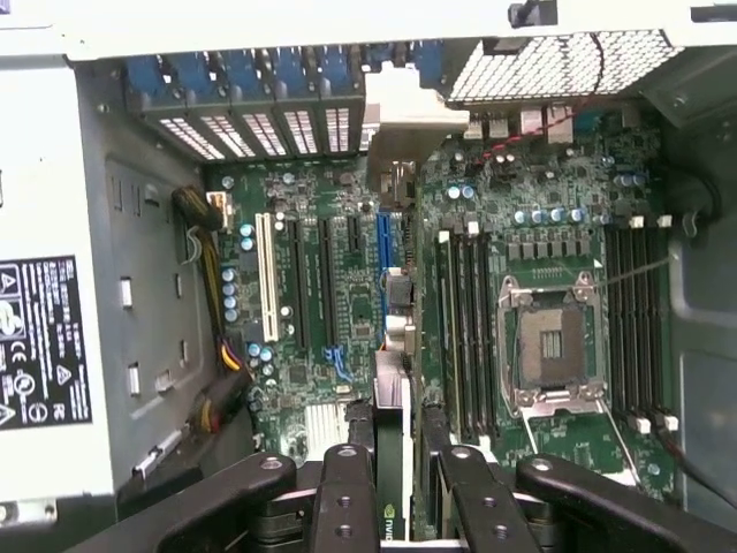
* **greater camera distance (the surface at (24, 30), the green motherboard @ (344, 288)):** the green motherboard @ (344, 288)
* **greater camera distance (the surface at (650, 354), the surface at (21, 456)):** the surface at (650, 354)
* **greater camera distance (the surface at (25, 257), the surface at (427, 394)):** the surface at (427, 394)
